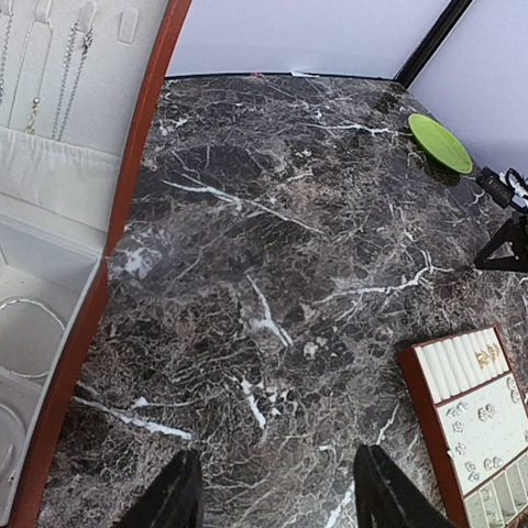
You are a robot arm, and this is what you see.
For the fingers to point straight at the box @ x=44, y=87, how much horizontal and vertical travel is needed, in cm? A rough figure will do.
13 cm left, 11 cm up
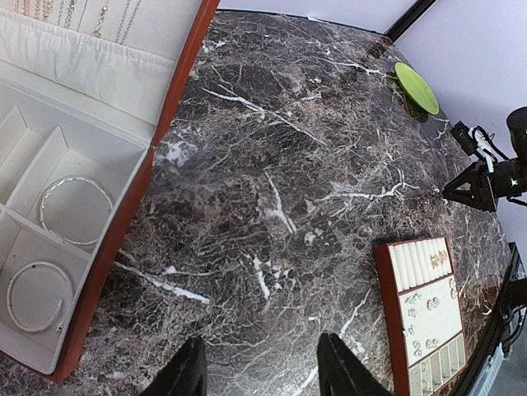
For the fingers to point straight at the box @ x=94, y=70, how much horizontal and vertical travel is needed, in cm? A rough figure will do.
12 cm left, 10 cm up
